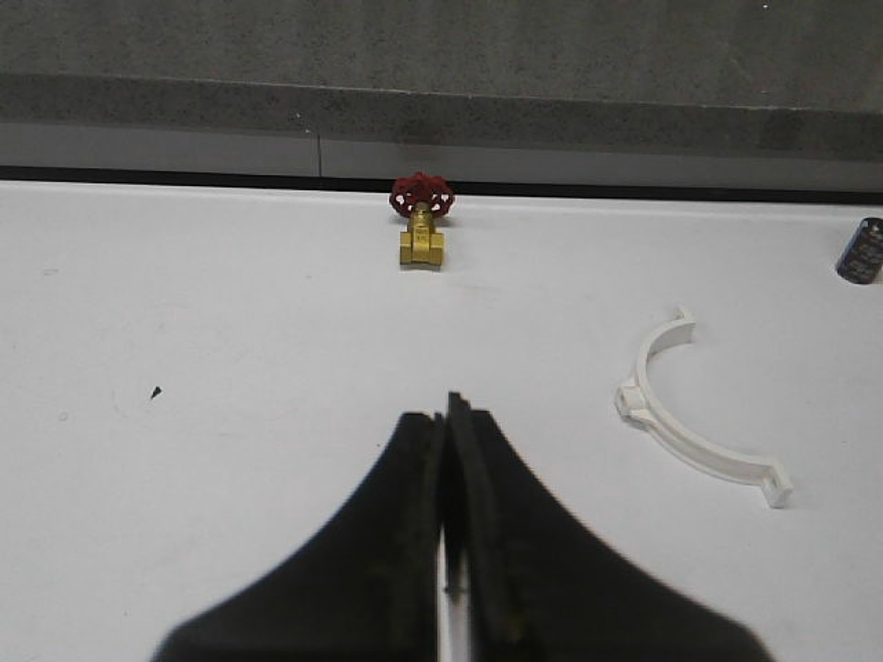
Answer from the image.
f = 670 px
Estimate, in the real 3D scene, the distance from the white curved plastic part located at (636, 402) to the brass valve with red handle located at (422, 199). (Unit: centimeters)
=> 23.5 cm
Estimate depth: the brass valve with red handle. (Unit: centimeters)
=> 54.7 cm
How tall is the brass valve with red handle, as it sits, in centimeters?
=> 4.2 cm
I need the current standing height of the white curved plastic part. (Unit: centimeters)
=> 1.8 cm
